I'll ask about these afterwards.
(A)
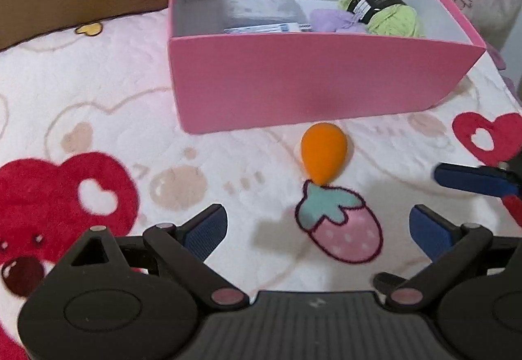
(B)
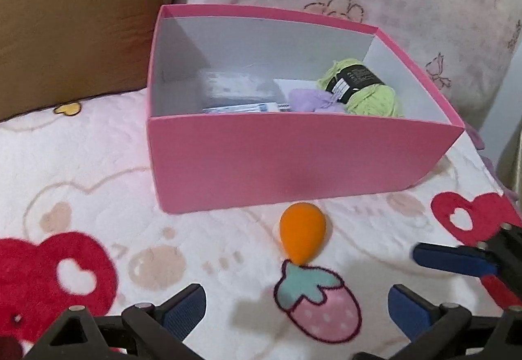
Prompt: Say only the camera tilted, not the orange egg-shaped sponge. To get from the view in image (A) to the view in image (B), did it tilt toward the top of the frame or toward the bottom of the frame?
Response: toward the top of the frame

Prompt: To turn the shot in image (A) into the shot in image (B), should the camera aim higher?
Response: yes

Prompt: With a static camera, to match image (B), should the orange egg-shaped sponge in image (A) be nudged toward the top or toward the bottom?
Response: toward the bottom

